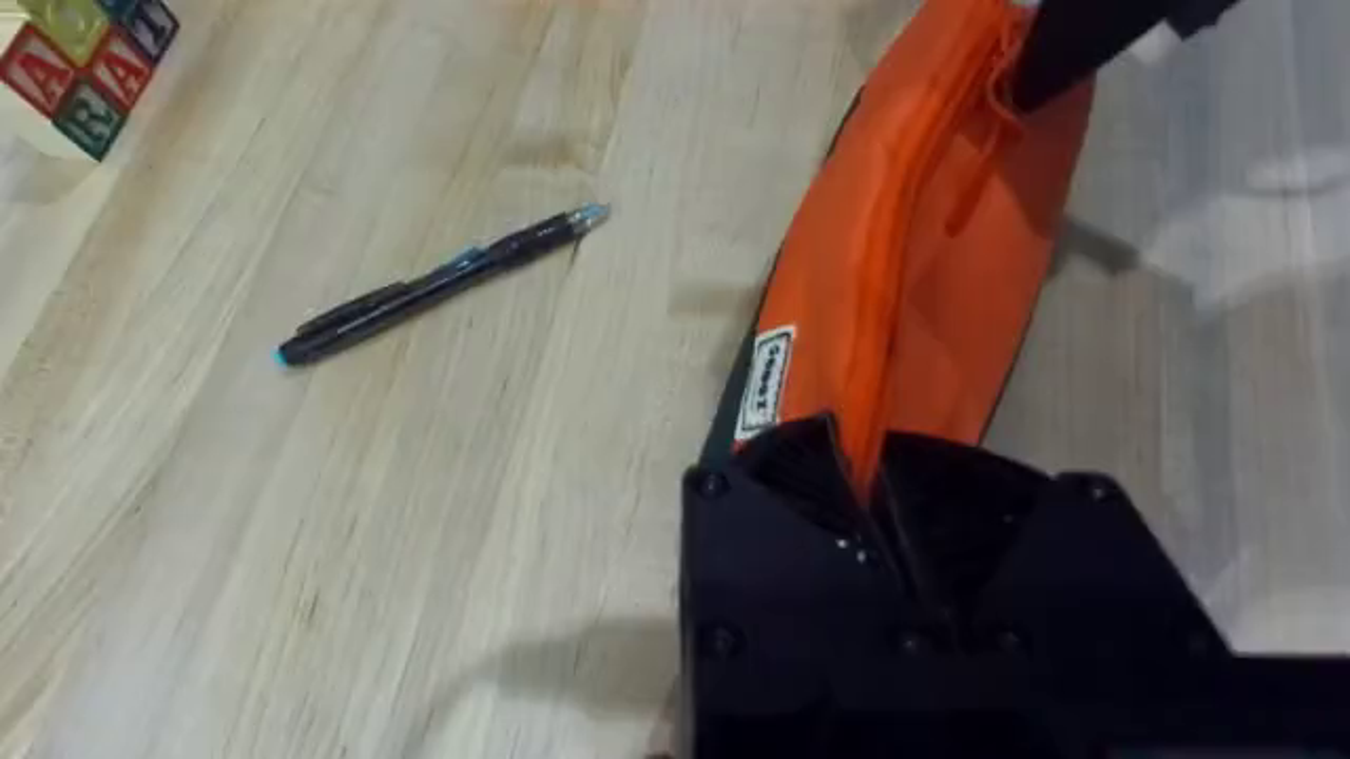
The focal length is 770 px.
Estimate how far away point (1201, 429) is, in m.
0.269
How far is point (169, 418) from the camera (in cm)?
30.8
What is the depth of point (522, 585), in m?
0.268
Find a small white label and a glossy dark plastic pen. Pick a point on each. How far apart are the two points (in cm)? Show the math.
Small white label: pixel (770, 355), depth ≈ 22.9 cm
Glossy dark plastic pen: pixel (391, 304), depth ≈ 31.2 cm
Offset in the image plane ≈ 14.5 cm
Depth offset = 31.2 - 22.9 = 8.3 cm
Total distance = sqrt(offset in the image plane^2 + depth offset^2) = sqrt(14.5^2 + 8.3^2) = 16.7 cm
